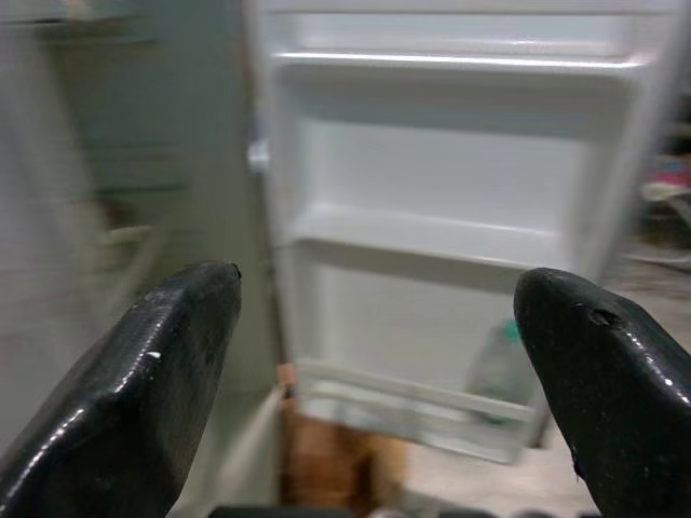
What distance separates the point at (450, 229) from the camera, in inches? 21 in
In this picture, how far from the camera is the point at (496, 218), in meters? 0.53 m
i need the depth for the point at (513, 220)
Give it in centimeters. 52 cm
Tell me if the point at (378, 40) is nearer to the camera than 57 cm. yes
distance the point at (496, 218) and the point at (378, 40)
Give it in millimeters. 243 mm
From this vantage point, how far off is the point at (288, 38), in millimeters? 450 mm
